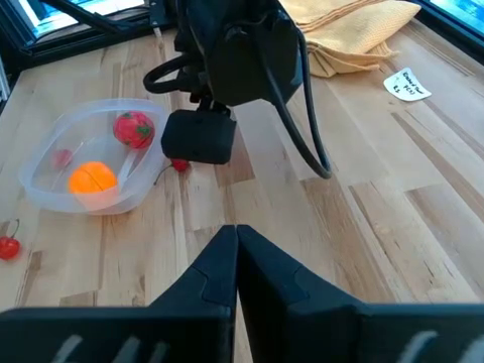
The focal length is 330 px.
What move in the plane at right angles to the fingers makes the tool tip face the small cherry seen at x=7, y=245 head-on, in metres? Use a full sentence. Lining up the fingers on the small cherry seen at x=7, y=245 means moving them 0.233 m left and 0.137 m down.
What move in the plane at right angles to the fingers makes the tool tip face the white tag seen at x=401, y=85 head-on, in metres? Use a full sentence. Lining up the fingers on the white tag seen at x=401, y=85 means moving them 0.242 m right and 0.025 m up.
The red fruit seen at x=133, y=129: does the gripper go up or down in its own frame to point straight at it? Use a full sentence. To aim directly at the red fruit seen at x=133, y=129, the end effector must shift, in its own frame, down.
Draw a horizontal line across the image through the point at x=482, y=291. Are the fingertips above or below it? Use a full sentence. In the image, the fingertips are above the point at x=482, y=291.
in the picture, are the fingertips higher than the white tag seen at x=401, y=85 No.
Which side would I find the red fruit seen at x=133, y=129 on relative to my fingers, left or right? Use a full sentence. Compared with the jaws, the red fruit seen at x=133, y=129 is off to the left.
